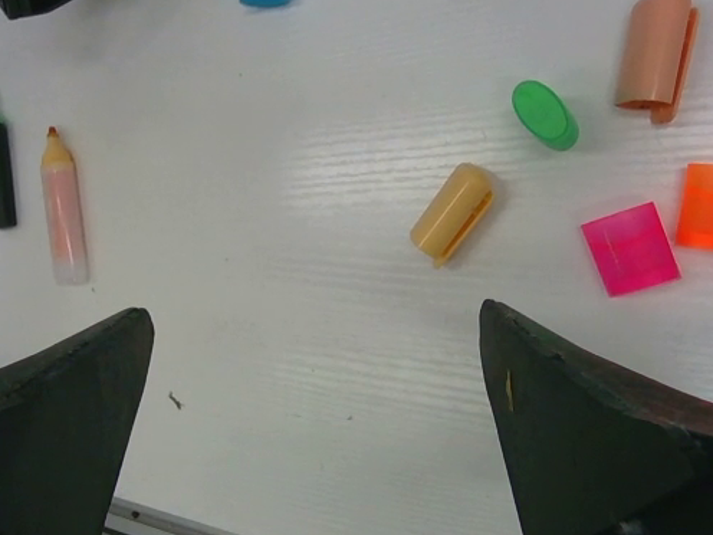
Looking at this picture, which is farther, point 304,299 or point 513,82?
point 304,299

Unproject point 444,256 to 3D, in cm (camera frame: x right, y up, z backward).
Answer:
(3.8, 0.5, -24.5)

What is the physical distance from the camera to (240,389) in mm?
313

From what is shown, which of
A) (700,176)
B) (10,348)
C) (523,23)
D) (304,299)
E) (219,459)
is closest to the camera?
(700,176)

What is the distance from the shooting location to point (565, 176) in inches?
9.18

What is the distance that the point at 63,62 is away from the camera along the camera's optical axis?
0.355 metres

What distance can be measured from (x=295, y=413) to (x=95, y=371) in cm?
19.6

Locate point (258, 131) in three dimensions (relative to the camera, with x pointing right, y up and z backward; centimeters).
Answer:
(-5.2, 7.2, -29.5)

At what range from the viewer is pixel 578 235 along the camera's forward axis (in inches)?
9.17

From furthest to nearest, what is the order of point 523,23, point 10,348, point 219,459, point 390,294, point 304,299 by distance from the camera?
point 10,348
point 219,459
point 304,299
point 390,294
point 523,23

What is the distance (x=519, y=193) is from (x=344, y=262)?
0.292ft

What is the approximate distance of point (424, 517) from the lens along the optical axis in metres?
0.272

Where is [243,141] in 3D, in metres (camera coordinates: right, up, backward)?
(-0.061, 0.067, -0.299)

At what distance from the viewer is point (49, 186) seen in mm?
348

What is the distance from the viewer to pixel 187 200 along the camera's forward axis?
12.57 inches

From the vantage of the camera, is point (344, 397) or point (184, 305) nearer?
point (344, 397)

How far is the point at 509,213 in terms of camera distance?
244 millimetres

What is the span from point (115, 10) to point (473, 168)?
247 mm

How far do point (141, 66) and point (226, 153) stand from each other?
83 mm

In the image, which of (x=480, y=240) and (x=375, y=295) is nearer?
(x=480, y=240)

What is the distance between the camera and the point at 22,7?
0.271 metres

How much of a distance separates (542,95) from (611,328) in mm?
96

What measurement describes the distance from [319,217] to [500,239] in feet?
0.293
